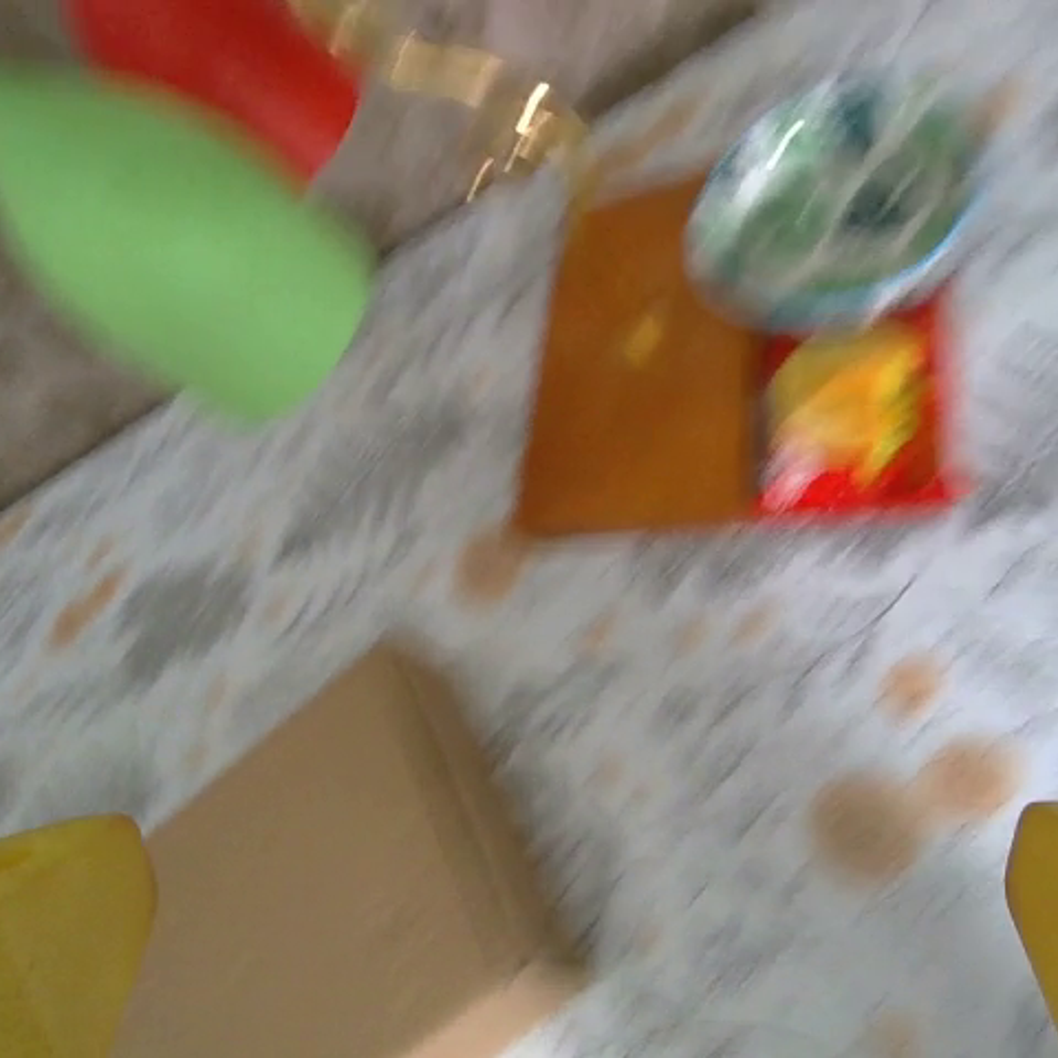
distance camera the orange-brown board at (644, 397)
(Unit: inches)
Somewhere near 16.4 in.
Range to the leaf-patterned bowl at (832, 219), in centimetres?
Roughly 41.0 cm from the viewpoint.
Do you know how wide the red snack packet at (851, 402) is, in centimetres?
Something like 7.5 cm.
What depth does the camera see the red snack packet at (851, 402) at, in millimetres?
Somewhere near 359 mm.
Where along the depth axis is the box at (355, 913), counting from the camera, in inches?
Close to 13.4 in.
